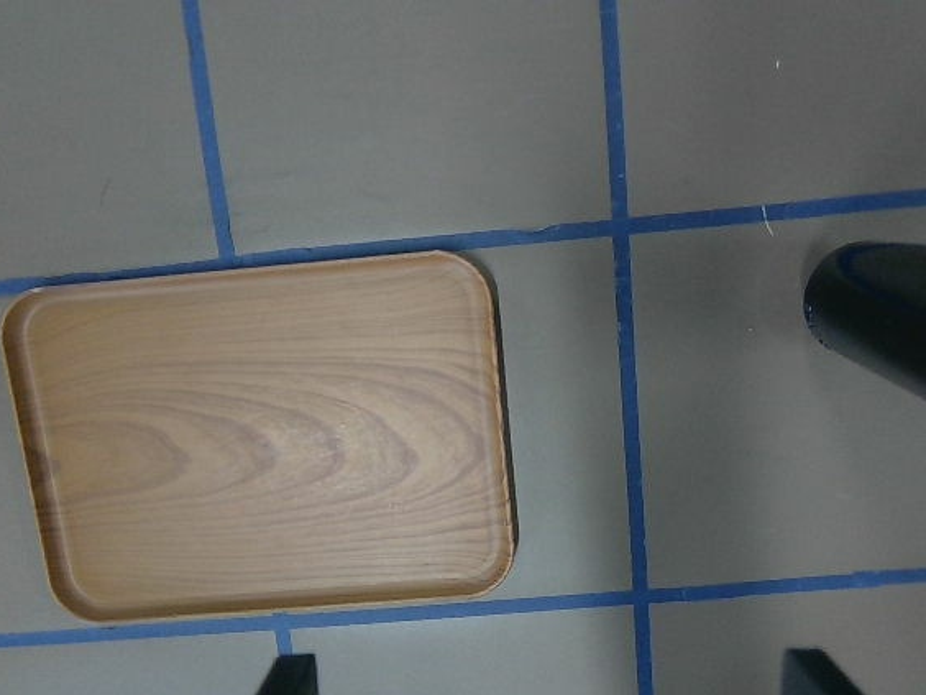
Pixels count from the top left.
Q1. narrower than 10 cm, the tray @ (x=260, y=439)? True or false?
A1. false

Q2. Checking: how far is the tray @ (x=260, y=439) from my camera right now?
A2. 49.1 cm

